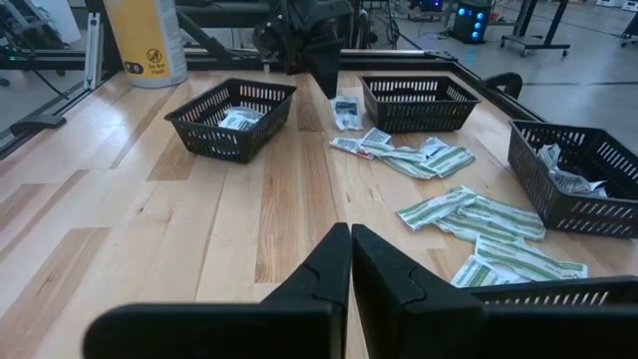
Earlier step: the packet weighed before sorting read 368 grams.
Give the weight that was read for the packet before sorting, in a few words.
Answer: 368 grams
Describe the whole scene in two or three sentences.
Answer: A light wooden table holds several black plastic baskets, some with packets inside, and more white packets with green stripes lie loose on the tabletop. A second dark robot arm reaches in from the far side, near a white and yellow container. Behind the table is a grey floor with equipment and furniture on it.
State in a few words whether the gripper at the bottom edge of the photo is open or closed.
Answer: Closed, or nearly so
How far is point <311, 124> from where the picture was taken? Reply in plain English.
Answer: From the look of it, point <311, 124> is 0.503 m from the camera.
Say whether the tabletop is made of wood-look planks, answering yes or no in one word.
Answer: Yes
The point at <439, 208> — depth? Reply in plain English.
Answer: Measured from the camera, the point at <439, 208> is 0.325 m away.
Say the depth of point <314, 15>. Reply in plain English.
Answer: Point <314, 15> has a depth from the camera of 0.406 m.
